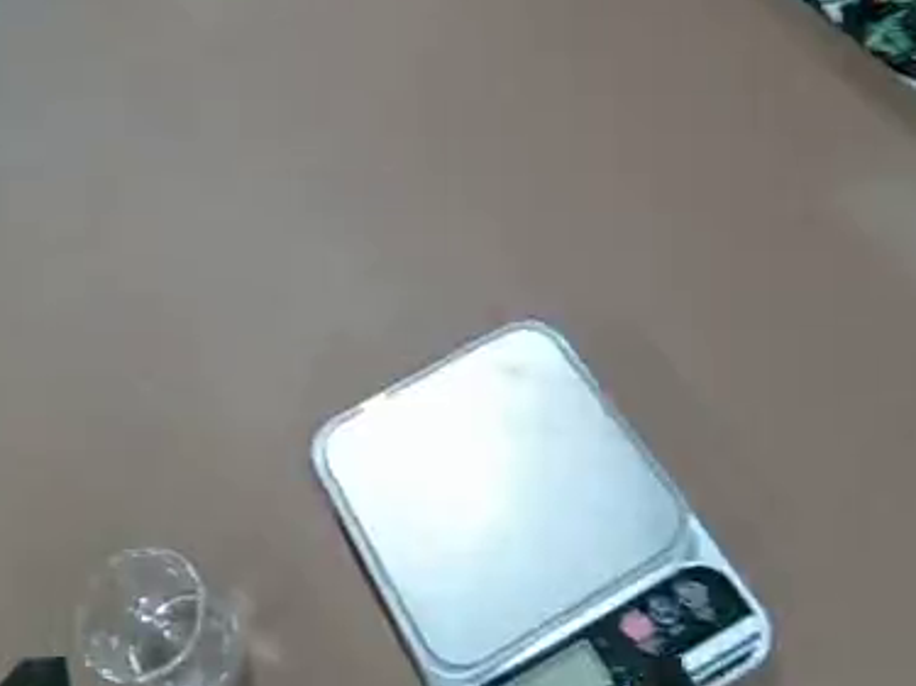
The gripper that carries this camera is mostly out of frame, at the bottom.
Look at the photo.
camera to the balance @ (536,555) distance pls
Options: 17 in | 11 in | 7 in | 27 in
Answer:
17 in
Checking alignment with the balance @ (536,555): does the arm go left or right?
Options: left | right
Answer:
right
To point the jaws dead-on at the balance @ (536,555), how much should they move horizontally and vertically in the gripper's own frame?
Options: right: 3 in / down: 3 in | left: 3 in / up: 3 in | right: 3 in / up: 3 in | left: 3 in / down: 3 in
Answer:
right: 3 in / down: 3 in
